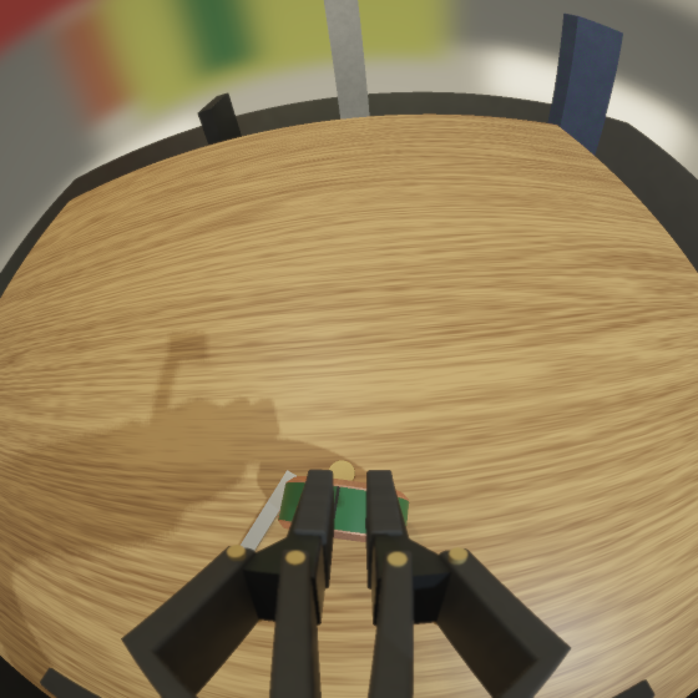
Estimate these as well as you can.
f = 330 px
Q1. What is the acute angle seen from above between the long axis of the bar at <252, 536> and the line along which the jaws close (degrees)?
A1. 62

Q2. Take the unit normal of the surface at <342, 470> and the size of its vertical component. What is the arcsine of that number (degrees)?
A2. 90

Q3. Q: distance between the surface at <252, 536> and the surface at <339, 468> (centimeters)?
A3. 9.4

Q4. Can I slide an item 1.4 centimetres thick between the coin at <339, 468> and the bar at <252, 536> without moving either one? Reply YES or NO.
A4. YES

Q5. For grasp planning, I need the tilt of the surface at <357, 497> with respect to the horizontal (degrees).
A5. 15

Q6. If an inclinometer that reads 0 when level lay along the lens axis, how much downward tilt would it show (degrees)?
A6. 57

